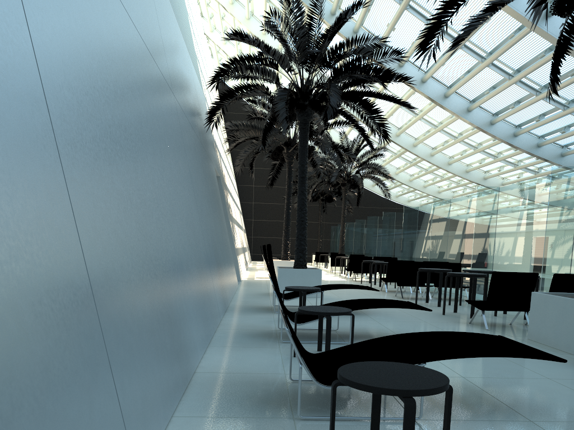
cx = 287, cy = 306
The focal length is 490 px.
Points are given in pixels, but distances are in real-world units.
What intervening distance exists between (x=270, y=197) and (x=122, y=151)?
33.0m

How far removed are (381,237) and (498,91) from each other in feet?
25.9

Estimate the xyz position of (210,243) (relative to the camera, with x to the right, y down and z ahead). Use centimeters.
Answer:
(-125, -101, 796)

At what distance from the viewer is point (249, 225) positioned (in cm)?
3573

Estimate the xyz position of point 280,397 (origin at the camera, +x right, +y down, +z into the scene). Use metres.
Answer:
(-0.05, 0.70, 3.71)

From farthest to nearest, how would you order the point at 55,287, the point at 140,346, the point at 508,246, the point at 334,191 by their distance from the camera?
the point at 334,191 → the point at 508,246 → the point at 140,346 → the point at 55,287

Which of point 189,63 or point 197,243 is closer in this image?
point 197,243

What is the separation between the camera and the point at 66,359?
1802 millimetres

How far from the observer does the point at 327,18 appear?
16.5 meters

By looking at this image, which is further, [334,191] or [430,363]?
[334,191]

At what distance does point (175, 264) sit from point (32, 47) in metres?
2.45

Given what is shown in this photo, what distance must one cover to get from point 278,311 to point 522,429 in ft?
12.8

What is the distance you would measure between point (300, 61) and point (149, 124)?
715 centimetres

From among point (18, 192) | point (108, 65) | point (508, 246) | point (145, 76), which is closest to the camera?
point (18, 192)

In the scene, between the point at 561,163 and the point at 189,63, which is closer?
the point at 189,63

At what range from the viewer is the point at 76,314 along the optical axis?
6.47 feet

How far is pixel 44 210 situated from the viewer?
1.85m

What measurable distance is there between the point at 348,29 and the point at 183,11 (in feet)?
21.0

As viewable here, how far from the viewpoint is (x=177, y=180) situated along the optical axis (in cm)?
559

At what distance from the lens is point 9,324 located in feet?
4.79

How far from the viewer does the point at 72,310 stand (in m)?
1.94

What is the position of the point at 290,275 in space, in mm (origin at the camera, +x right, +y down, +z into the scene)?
(70, -696, 11080)

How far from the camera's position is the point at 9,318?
1.47m
